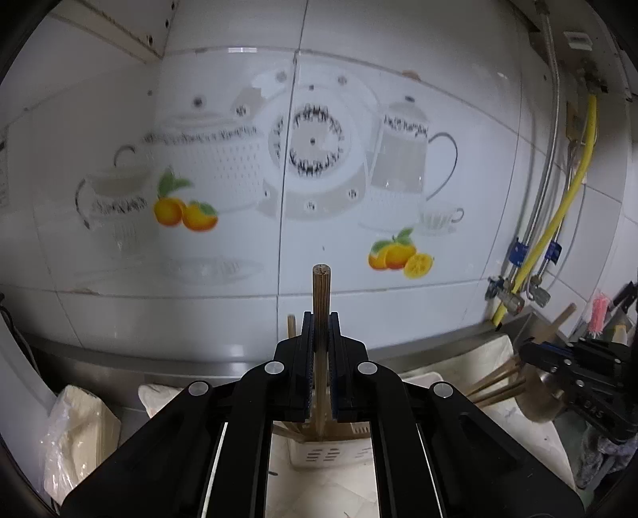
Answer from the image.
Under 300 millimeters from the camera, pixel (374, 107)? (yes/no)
yes

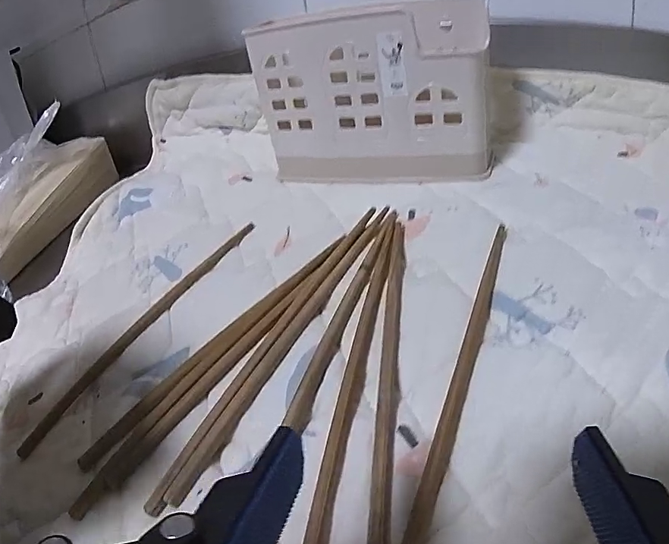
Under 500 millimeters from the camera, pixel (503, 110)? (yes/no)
yes

